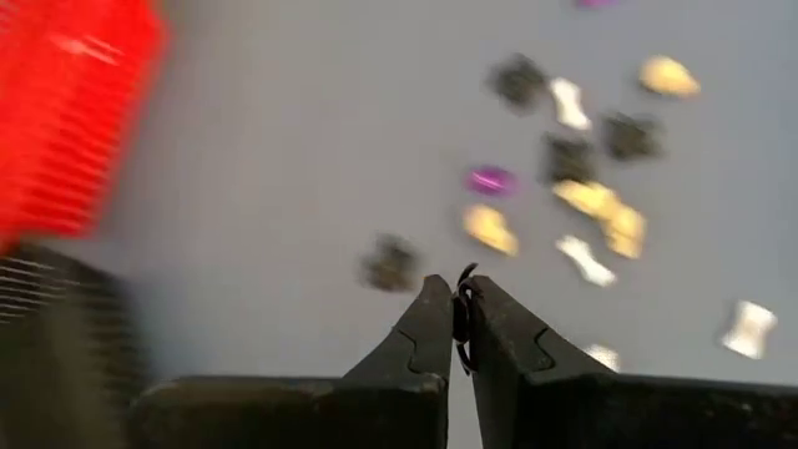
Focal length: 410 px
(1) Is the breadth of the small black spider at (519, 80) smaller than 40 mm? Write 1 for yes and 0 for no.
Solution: 1
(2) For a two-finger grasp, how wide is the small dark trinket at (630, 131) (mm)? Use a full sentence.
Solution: For the small dark trinket at (630, 131), the width is 25 mm.
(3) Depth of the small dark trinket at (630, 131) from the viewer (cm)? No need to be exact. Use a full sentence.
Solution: Relative to the camera, the small dark trinket at (630, 131) sits at a depth of 21 cm.
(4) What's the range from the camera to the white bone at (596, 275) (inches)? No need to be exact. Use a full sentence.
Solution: The camera sees the white bone at (596, 275) at a depth of 8 in.
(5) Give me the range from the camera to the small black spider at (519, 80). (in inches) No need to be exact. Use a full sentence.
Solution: The distance between the lens and the small black spider at (519, 80) is 9 in.
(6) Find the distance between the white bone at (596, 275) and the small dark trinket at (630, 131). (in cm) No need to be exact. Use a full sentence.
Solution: From the white bone at (596, 275) to the small dark trinket at (630, 131) it is 8 cm.
